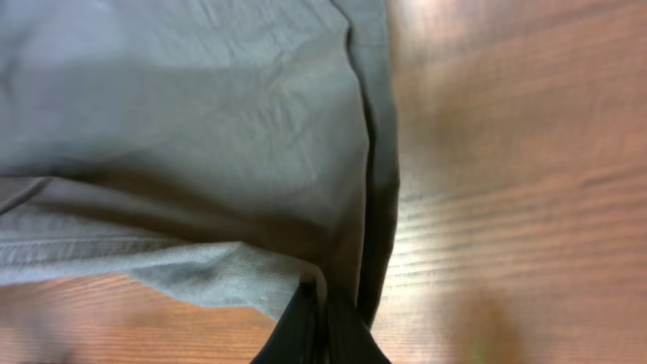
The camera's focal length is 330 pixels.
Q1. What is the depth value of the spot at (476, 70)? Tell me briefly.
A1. Looks like 18.4 cm.

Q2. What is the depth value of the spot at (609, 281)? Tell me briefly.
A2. Looks like 21.0 cm.

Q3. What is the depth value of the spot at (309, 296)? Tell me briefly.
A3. Looks like 8.1 cm.

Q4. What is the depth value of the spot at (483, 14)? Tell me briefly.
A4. Looks like 17.3 cm.

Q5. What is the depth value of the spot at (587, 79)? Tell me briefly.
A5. Looks like 17.2 cm.

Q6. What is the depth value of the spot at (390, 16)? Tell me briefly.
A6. Looks like 18.5 cm.

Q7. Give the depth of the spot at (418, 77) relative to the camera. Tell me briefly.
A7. Maybe 19.3 cm.

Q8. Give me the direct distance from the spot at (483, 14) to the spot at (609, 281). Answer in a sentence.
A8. My estimate is 18.7 cm.

